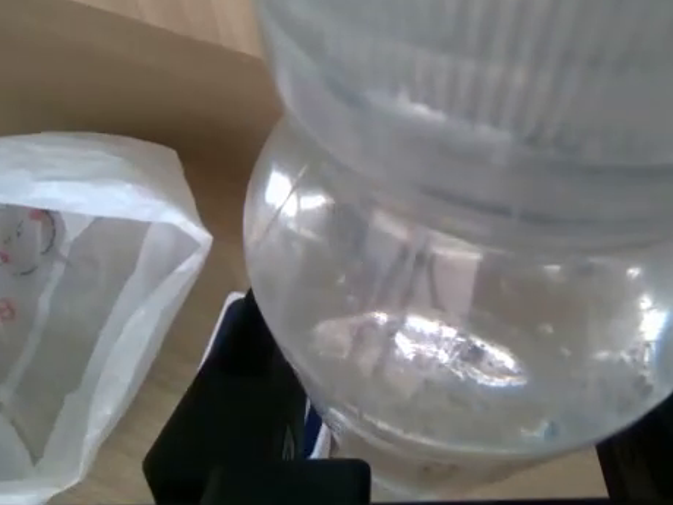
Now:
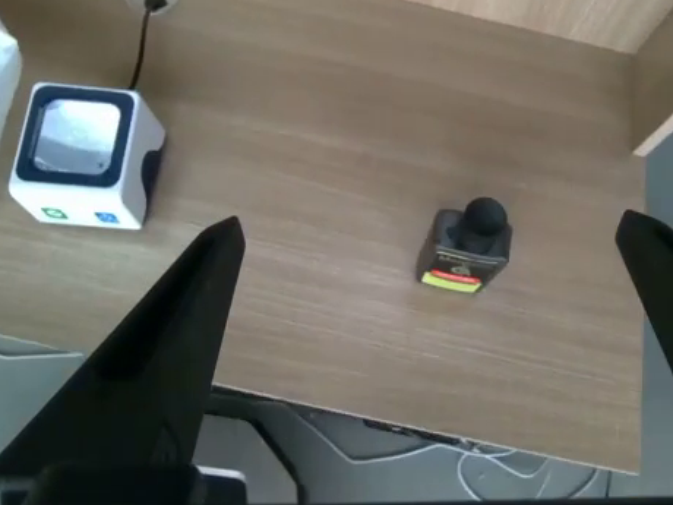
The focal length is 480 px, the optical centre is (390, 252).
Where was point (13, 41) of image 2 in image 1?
[214, 241]
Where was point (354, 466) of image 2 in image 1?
out of view
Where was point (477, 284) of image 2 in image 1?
out of view
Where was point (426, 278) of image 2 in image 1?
out of view
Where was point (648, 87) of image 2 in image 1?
out of view
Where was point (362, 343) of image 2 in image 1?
out of view
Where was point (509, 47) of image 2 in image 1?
out of view
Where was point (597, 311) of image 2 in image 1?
out of view
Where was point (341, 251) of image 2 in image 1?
out of view
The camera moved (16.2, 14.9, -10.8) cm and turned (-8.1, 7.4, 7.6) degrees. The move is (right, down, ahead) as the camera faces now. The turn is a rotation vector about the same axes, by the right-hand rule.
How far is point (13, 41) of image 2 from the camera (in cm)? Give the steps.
Same point in image 1: (214, 241)
Lens distortion: small
Corrected for the turn = (214, 241) rotated by (8.1, -7.4, -7.6) degrees = (133, 199)
Shift in y = 199 − 41 = 158 px
Pixels from centre = 199 − 252 = -53 px
Depth = (focal length × move down − pixels from centre × move ahead) ÷ shift = (480 × 14.9 − (-53) × (-10.8)) ÷ 158 = (7152 − 572.4) ÷ 158 = 6579.6 ÷ 158 = 41.6 cm
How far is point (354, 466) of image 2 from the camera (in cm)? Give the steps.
Same point in image 1: out of view, so can't triangulate
Estimated depth ≈ 104.4 cm
